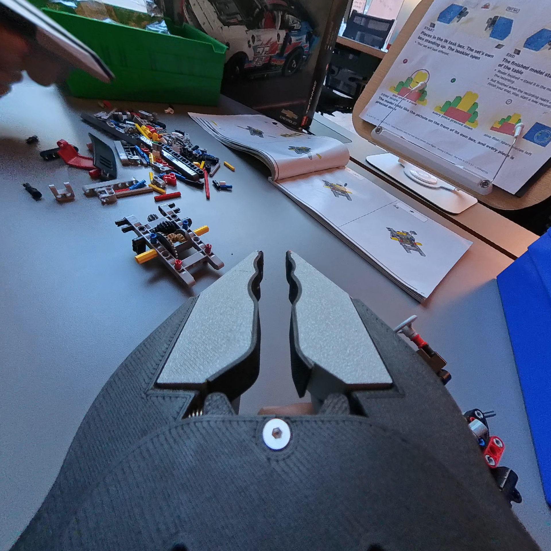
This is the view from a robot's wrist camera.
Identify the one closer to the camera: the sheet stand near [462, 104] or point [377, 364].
Should be point [377, 364].

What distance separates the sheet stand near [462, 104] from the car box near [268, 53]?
I'd say 38.9 cm.

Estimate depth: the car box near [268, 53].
It's about 49.1 cm away.

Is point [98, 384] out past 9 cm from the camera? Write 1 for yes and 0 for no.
1

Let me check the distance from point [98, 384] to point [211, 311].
Straight line: 11.5 cm.

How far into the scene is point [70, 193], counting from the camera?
I'd say 23.6 cm.

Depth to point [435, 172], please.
Its depth is about 39.0 cm.

